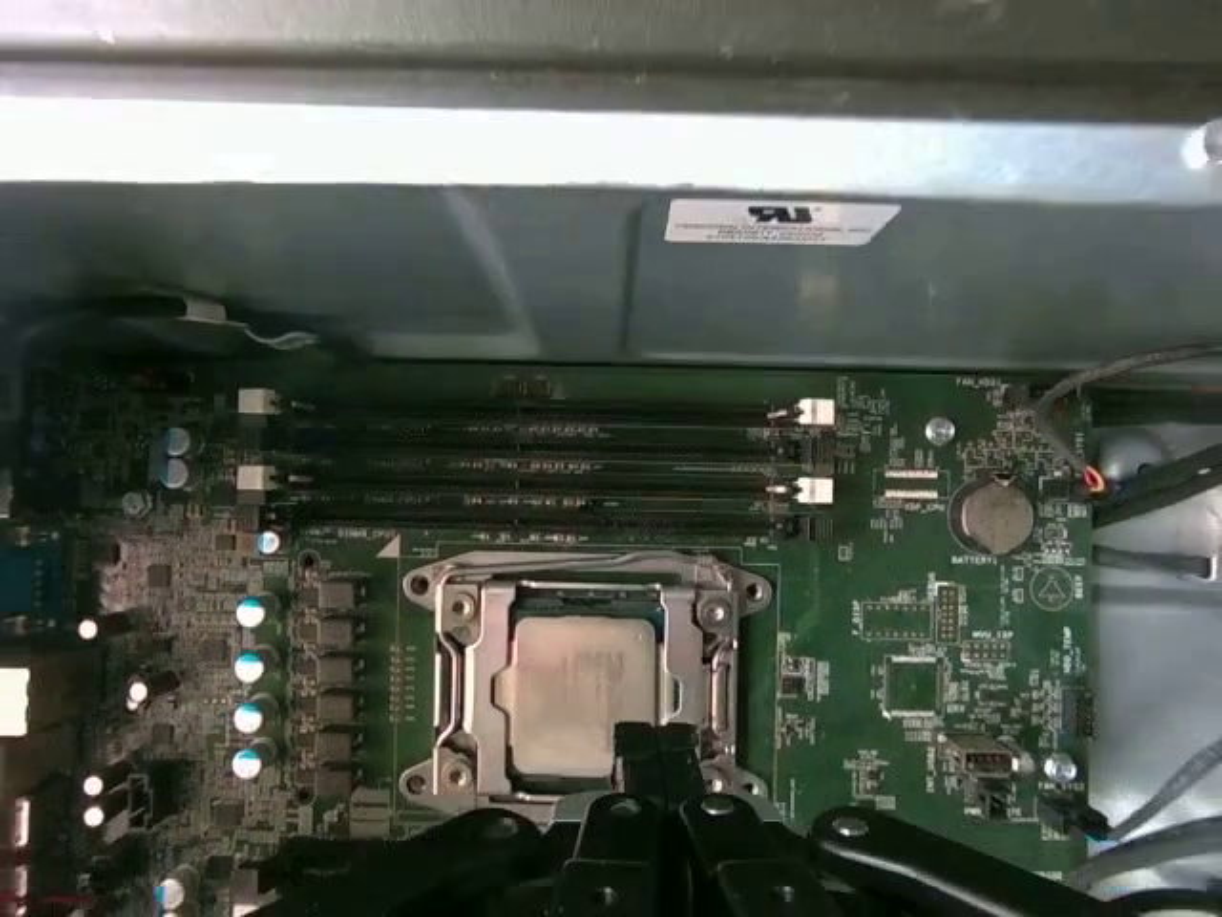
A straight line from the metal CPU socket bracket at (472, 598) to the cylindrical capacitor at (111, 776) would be 110 mm long.
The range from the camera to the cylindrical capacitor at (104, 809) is 201 mm.
